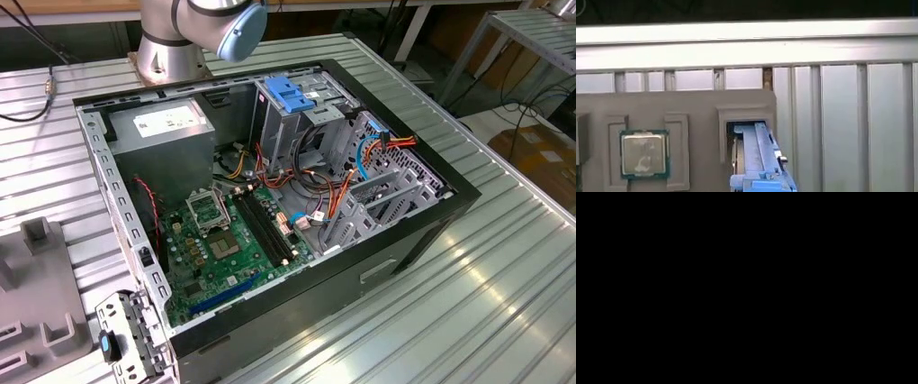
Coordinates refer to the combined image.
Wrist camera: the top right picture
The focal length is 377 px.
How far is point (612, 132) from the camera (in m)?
0.286
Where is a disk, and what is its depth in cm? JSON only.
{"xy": [758, 151], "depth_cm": 19.4}
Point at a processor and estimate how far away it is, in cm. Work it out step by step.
Location: (645, 153)
Edges: (620, 155), (669, 153)
Apparent size = sqrt((669 - 620)**2 + (155 - 153)**2) = 49 px
True size ~ 3.7 cm
Depth = focal length * true size / apparent size = 377 * 3.7 / 49 = 28.5 cm
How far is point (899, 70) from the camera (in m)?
0.318
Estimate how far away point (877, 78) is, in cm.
31.7
